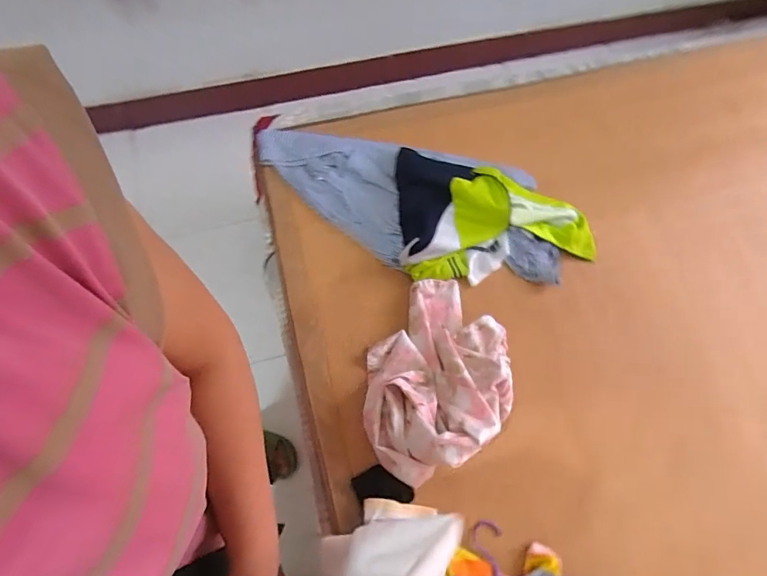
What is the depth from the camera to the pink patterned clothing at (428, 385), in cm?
83.9
